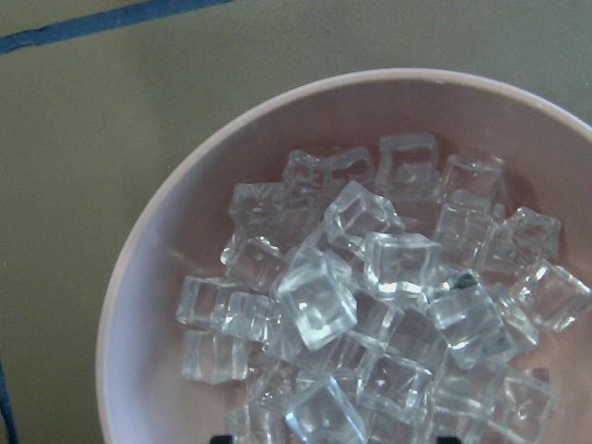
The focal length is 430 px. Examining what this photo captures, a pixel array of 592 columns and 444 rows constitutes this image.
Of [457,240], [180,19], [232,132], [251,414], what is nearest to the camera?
[232,132]

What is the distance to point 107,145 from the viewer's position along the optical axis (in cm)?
24.0

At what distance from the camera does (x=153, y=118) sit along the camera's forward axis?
9.37 inches

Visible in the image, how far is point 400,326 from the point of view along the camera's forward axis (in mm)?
173

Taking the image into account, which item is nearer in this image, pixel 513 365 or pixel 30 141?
pixel 513 365

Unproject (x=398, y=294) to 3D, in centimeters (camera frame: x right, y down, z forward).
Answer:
(4.0, 2.9, 16.9)

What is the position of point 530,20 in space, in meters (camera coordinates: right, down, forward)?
(0.123, -0.106, 0.225)

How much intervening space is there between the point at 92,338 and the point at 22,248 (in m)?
0.066

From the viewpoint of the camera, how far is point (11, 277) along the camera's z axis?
248 millimetres

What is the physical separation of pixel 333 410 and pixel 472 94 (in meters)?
0.119

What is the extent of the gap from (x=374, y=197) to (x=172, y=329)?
4.08 inches

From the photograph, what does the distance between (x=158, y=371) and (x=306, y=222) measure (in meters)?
0.088

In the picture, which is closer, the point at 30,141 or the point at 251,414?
the point at 251,414

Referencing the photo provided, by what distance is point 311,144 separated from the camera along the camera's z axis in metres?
0.181

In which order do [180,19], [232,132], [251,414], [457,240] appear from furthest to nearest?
[180,19]
[251,414]
[457,240]
[232,132]

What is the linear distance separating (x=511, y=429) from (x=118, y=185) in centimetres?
22.6

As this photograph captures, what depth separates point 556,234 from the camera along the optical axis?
0.180 meters

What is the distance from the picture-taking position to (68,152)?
0.241m

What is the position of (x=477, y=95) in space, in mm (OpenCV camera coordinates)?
(58, -40, 137)

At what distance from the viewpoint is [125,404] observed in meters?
0.153

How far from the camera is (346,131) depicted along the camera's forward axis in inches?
6.95

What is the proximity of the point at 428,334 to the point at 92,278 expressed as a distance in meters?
0.186
